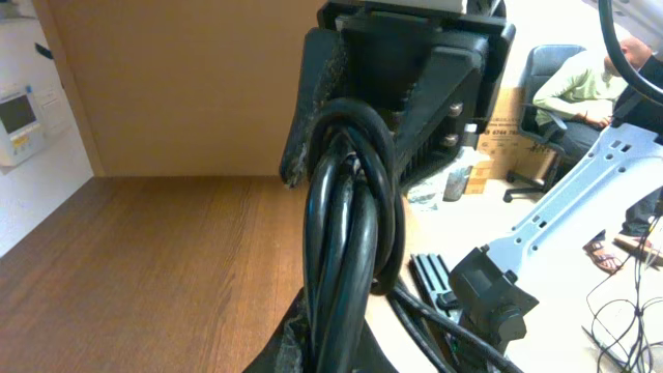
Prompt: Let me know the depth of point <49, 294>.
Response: approximately 53cm

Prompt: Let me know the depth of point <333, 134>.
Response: approximately 10cm

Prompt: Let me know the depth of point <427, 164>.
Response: approximately 17cm

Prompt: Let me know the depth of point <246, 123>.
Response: approximately 84cm

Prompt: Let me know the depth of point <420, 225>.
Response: approximately 75cm

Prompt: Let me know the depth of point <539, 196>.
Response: approximately 252cm

